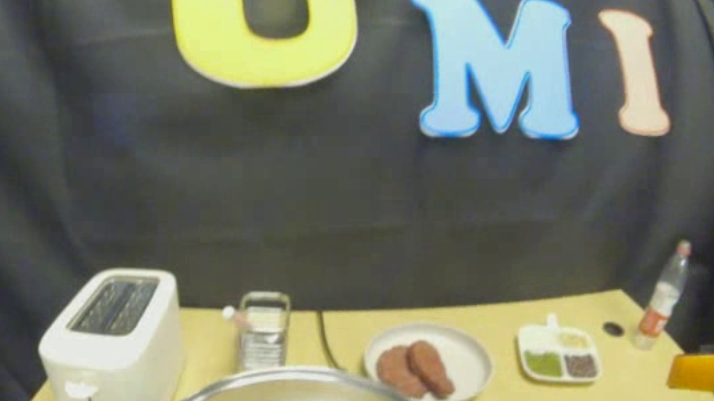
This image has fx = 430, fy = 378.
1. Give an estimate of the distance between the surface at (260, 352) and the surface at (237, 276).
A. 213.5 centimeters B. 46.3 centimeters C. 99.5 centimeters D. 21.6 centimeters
D. 21.6 centimeters
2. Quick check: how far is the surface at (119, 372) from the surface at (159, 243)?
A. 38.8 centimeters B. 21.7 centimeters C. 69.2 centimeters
A. 38.8 centimeters
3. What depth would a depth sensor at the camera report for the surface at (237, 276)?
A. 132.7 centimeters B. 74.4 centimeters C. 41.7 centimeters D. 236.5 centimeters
B. 74.4 centimeters
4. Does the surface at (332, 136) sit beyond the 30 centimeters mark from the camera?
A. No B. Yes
B. Yes
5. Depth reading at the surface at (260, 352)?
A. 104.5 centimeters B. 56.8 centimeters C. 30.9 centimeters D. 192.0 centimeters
B. 56.8 centimeters
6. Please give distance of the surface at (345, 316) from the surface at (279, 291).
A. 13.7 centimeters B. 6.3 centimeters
A. 13.7 centimeters
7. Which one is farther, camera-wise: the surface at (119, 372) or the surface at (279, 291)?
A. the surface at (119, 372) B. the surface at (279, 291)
B. the surface at (279, 291)
